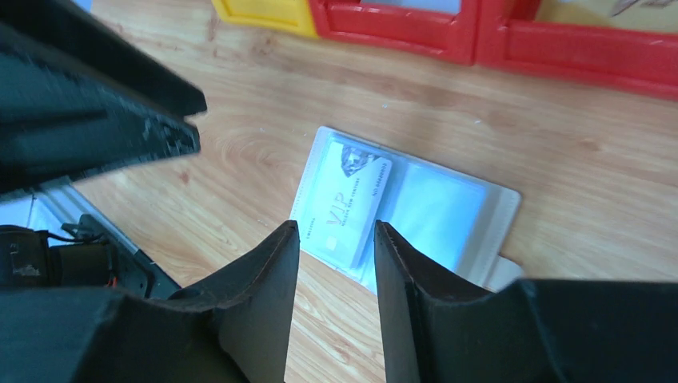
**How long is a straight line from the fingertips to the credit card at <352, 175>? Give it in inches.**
4.5

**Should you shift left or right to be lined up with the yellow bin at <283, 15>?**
left

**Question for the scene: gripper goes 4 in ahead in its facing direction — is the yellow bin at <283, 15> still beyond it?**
Yep.

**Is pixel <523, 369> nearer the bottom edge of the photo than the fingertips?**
Yep.

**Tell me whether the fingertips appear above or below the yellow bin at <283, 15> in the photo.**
Below.

